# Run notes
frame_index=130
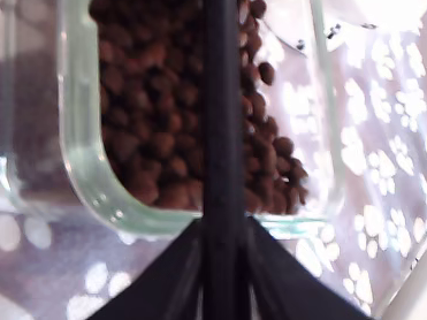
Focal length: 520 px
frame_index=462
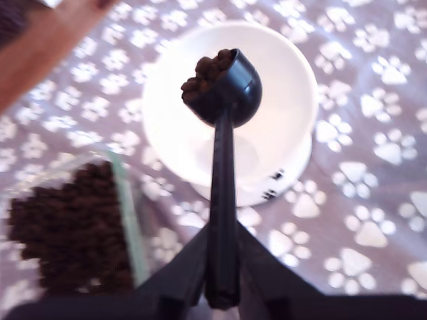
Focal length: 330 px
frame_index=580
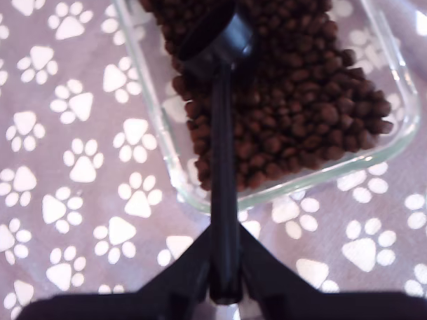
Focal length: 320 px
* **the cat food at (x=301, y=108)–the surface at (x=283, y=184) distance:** 4 cm
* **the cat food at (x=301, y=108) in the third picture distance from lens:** 17 cm
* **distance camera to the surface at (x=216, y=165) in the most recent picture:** 12 cm
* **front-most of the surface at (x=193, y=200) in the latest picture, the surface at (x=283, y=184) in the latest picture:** The surface at (x=283, y=184) in the latest picture
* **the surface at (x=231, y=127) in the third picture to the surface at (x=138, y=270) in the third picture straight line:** 14 cm
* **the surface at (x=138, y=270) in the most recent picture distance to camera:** 22 cm
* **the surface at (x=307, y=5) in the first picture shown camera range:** 21 cm
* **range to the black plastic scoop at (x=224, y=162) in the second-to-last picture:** 13 cm
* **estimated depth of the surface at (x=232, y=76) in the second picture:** 18 cm
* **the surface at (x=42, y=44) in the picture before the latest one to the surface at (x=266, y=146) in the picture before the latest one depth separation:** 23 cm
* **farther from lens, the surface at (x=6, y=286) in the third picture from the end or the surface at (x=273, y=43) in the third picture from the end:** The surface at (x=273, y=43) in the third picture from the end
